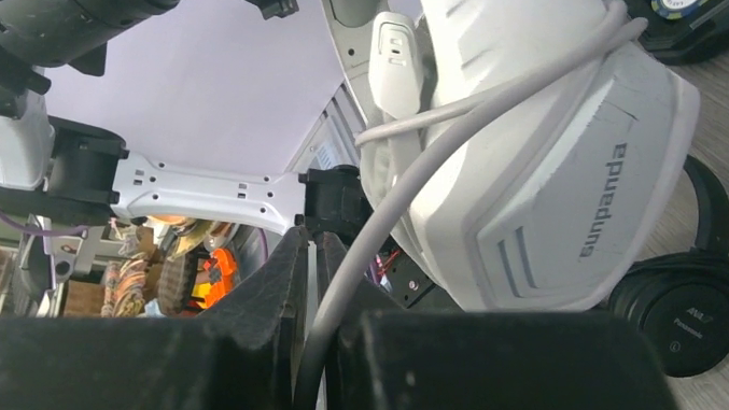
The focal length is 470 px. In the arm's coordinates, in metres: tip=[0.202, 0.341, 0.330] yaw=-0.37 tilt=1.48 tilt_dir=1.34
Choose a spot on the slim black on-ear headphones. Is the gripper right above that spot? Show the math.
Slim black on-ear headphones: at (672, 295)
Spot straight below the gripper: (679, 344)
Offset right in the picture ≈ 0.013 m
Offset up in the picture ≈ 0.025 m
Picture right, in the arm's axes = (cos(yaw), sin(yaw)) = (cos(-0.37), sin(-0.37)) = (0.932, -0.362)
Picture up, in the arm's axes = (-sin(yaw), cos(yaw)) = (0.362, 0.932)
Move = offset right · picture right + offset up · picture up = 0.013 · (0.932, -0.362) + 0.025 · (0.362, 0.932) = (0.021, 0.019) m
Goal = tip + move = (0.202, 0.341) + (0.021, 0.019) = (0.223, 0.360) m
Length of the move = √(0.021² + 0.019²) = 0.028 m
Lined up (within 0.02 m)? 0.028 ≥ 0.02, so no
